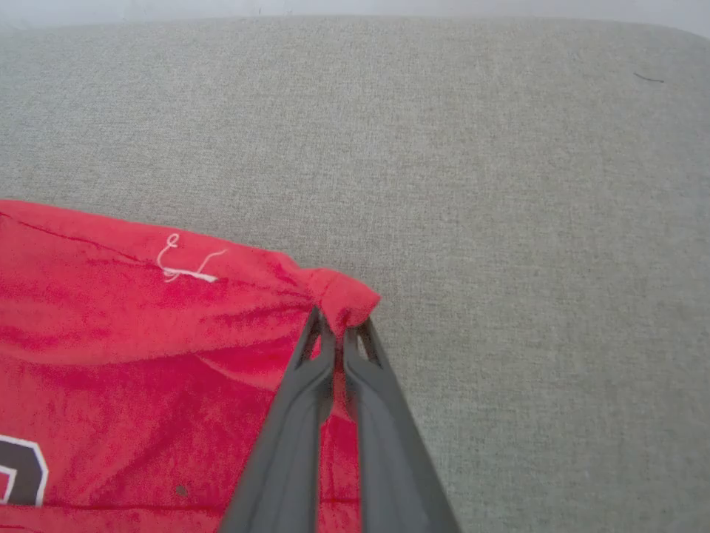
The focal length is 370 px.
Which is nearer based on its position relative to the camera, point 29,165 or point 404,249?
point 404,249

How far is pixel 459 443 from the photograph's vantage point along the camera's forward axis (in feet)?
0.524

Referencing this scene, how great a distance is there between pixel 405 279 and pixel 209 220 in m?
0.113

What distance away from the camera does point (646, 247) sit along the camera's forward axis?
19.7cm

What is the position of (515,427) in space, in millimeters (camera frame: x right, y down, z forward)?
(70, 71, 162)

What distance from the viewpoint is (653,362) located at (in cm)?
17.3

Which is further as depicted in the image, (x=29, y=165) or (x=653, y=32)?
(x=653, y=32)

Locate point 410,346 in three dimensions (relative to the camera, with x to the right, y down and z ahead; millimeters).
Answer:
(26, 38, 174)

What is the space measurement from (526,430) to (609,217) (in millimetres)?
126

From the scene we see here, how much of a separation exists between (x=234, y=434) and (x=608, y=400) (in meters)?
0.168

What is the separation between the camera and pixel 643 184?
215mm

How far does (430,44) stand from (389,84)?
2.32 inches

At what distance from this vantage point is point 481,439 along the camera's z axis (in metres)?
0.160

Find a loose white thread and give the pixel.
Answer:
[204, 277]

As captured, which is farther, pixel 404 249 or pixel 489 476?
pixel 404 249

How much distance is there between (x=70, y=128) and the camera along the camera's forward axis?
0.244m

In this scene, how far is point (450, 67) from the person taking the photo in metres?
0.260

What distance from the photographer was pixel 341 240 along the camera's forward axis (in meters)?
0.196
